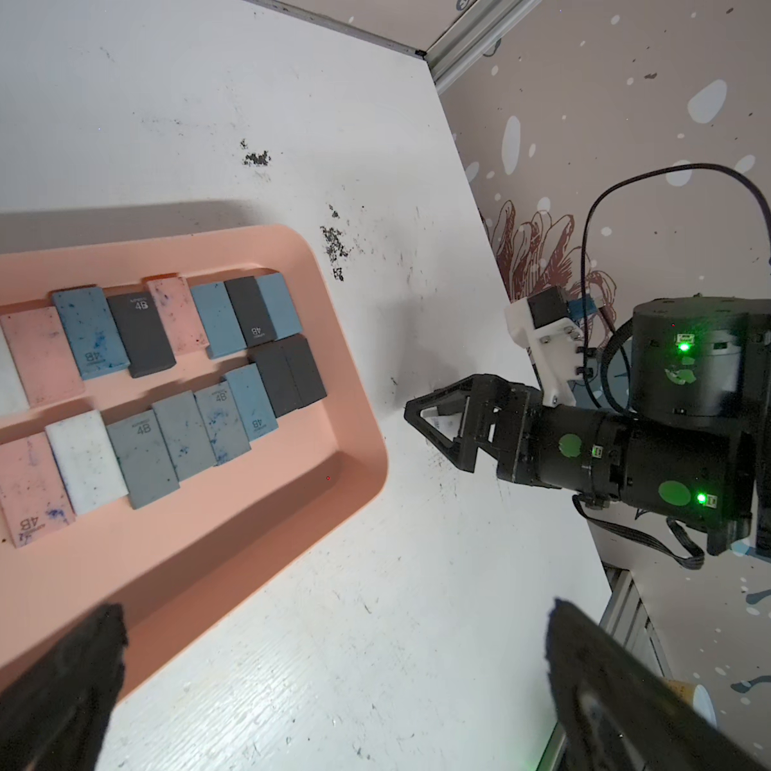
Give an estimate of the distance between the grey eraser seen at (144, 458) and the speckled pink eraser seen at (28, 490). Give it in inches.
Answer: around 2.0 in
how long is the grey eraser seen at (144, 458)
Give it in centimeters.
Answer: around 4.4 cm
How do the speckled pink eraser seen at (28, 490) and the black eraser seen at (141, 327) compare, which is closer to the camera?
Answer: the speckled pink eraser
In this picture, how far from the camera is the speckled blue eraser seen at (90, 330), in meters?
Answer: around 0.232 m
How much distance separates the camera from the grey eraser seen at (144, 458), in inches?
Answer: around 9.2 in
